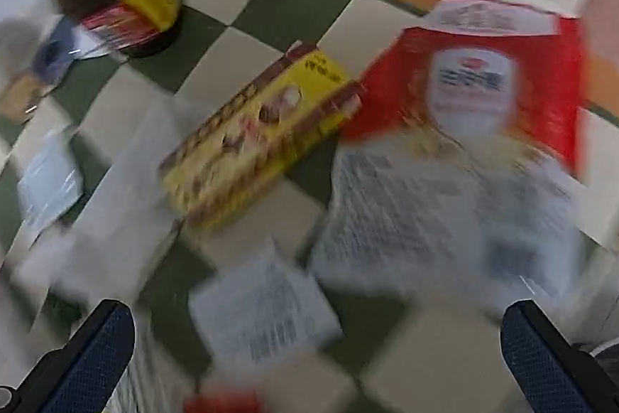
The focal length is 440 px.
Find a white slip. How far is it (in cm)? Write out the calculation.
Position in the image: (265, 314)
Edges: (228, 266), (284, 362)
Size in pixels = sqrt((284 - 228)**2 + (362 - 266)**2) = 111 px
Actual size ~ 6.9 cm
Depth = focal length * actual size / size in pixels = 440 * 6.9 / 111 = 27.4 cm
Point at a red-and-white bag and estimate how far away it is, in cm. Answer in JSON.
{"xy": [470, 94], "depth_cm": 25.0}
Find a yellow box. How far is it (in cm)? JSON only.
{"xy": [261, 136], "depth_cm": 27.2}
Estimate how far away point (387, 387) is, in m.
0.225
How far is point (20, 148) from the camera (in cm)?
36.9
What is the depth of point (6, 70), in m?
0.354
